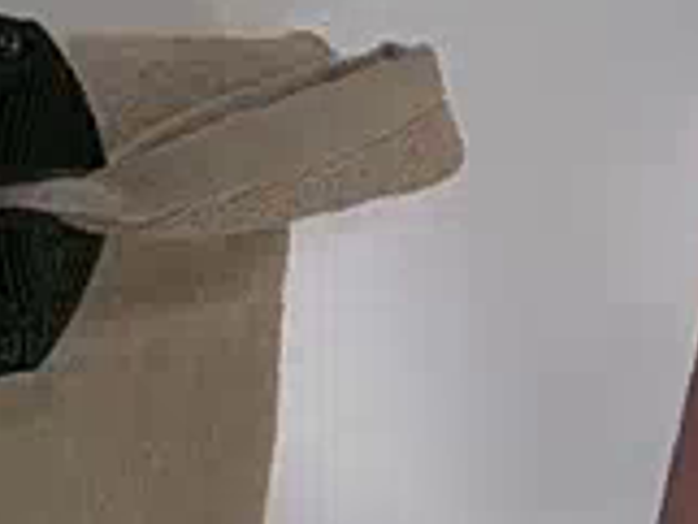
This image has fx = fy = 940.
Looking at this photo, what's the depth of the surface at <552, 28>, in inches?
Roughly 15.8 in.
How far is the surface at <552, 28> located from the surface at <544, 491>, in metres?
Roughly 0.273 m.
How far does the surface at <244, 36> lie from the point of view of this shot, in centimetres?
Roughly 30.4 cm.
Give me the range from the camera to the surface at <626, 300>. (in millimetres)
Roughly 520 mm.
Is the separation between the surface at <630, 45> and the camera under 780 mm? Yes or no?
Yes.
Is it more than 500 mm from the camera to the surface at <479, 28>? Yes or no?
No.
